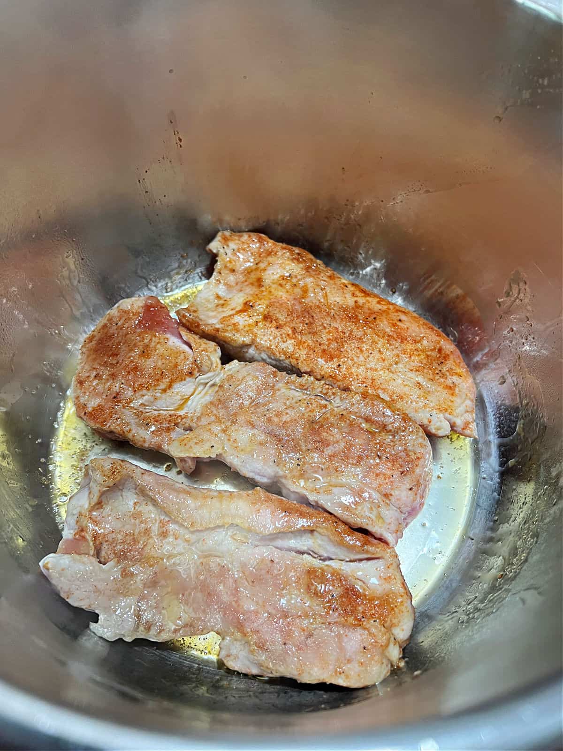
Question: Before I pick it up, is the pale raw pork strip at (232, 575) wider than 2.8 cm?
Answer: Yes

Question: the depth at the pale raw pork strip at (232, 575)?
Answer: It's 0.269 m away.

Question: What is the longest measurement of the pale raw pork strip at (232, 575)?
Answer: Around 0.140 m long.

